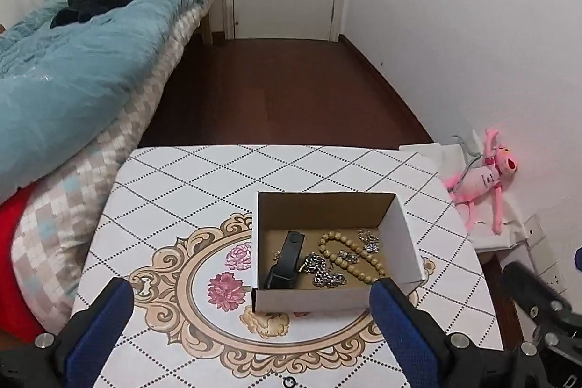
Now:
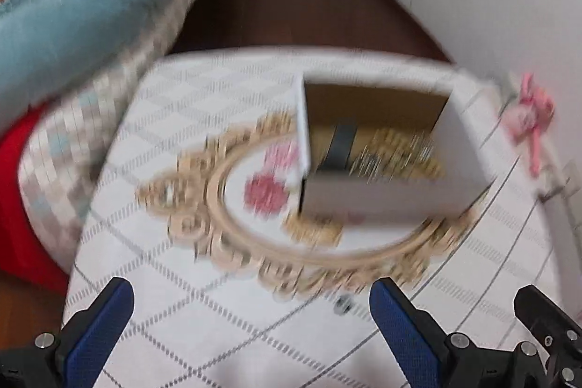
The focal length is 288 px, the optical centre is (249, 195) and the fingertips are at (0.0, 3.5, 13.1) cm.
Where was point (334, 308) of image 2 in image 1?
[282, 384]
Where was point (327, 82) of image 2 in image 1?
[280, 192]
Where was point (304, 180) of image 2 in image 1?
[253, 292]
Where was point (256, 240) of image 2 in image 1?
[218, 331]
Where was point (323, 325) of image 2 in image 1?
out of view
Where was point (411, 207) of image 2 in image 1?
[349, 304]
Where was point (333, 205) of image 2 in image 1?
[280, 307]
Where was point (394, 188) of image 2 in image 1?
[333, 292]
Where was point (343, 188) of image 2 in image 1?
[288, 294]
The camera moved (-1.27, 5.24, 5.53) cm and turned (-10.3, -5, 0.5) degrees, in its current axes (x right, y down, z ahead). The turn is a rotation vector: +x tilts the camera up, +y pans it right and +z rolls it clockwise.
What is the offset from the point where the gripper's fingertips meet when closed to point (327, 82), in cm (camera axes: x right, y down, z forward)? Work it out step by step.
Match in image 1: (280, 192)
Lens distortion: too large to triangulate
Depth by eye ~ 26.0 cm
Right of the camera ~ 7.7 cm
Down from the camera ~ -11.1 cm
From the fingertips = (right, down, depth) - fingertips = (7.7, -11.1, 26.0) - (0.0, 3.5, 13.1) = (7.7, -14.6, 12.9) cm
Is that point where the fingertips would close? no
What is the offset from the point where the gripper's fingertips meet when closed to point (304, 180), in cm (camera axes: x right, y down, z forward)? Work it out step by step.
Match in image 1: (253, 292)
Lens distortion: too large to triangulate
Depth by eye ~ 20.8 cm
Right of the camera = (x - centre x) * depth / focal length = (304 - 249) * 20.8 / 288 = 4.0 cm
Down from the camera = (y - centre y) * depth / focal length = (180 - 195) * 20.8 / 288 = -1.1 cm
From the fingertips = (right, down, depth) - fingertips = (4.0, -1.1, 20.8) - (0.0, 3.5, 13.1) = (4.0, -4.6, 7.7) cm
Is that point where the fingertips would close? no
